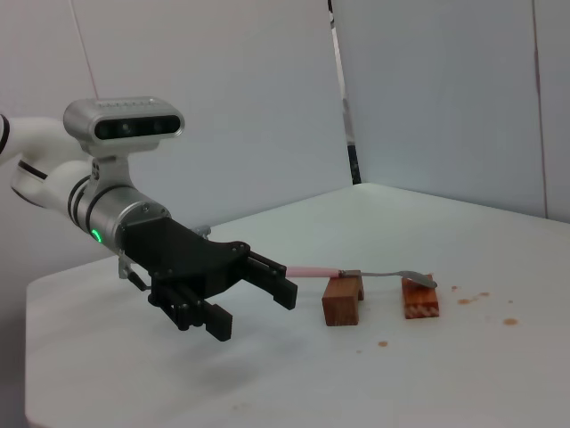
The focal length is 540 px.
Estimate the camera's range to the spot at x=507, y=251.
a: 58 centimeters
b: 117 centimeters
a: 58 centimeters
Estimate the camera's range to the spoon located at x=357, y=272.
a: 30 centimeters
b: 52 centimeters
b: 52 centimeters
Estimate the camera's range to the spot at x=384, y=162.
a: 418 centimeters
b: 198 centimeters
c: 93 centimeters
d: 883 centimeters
c: 93 centimeters
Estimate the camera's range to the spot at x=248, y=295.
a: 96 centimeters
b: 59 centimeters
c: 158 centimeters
b: 59 centimeters
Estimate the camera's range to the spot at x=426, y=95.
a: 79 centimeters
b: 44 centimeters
a: 79 centimeters
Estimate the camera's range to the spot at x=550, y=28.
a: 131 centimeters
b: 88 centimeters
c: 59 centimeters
c: 59 centimeters
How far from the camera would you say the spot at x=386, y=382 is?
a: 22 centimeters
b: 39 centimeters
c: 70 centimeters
b: 39 centimeters
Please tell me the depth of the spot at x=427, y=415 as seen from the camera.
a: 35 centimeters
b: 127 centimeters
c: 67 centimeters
a: 35 centimeters
